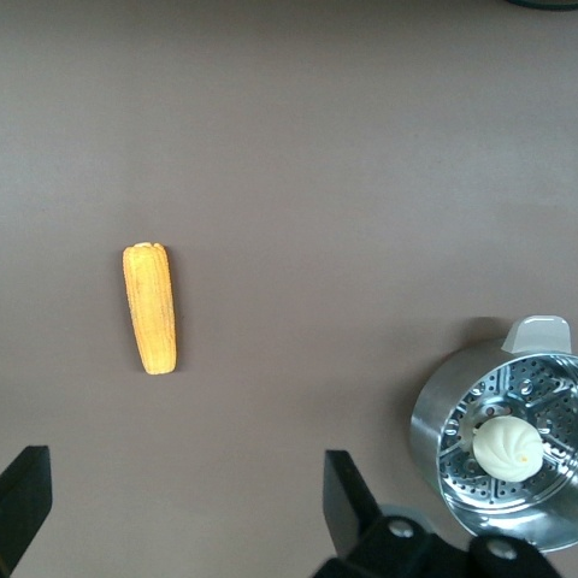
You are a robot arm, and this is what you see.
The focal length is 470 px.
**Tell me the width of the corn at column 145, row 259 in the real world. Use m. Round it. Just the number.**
0.05

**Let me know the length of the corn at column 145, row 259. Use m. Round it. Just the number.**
0.15

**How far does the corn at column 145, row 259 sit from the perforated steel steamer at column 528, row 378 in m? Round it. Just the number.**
0.50

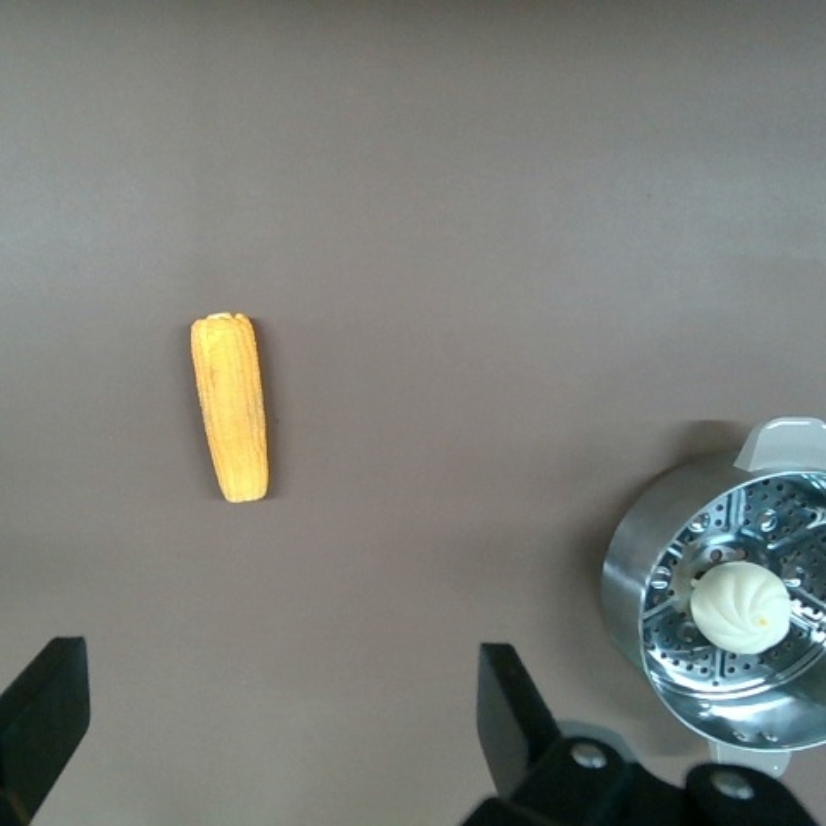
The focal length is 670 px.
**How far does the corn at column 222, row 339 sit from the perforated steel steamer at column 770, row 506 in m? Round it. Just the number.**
0.50

